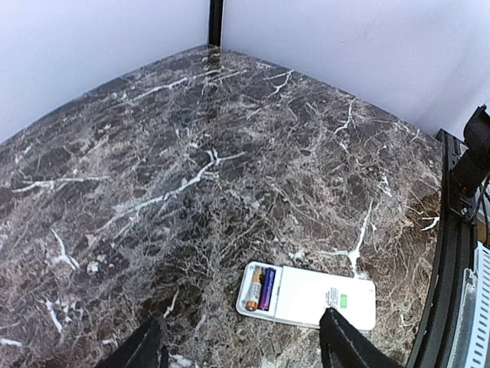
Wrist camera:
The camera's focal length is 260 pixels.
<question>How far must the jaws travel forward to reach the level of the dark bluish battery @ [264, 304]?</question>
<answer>Approximately 0.096m</answer>
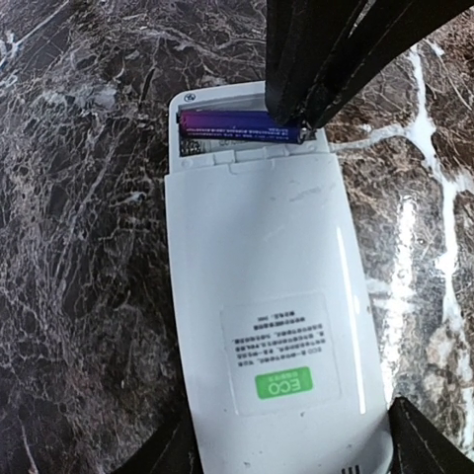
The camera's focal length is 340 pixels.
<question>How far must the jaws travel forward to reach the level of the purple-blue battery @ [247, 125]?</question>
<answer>Approximately 0.046m</answer>
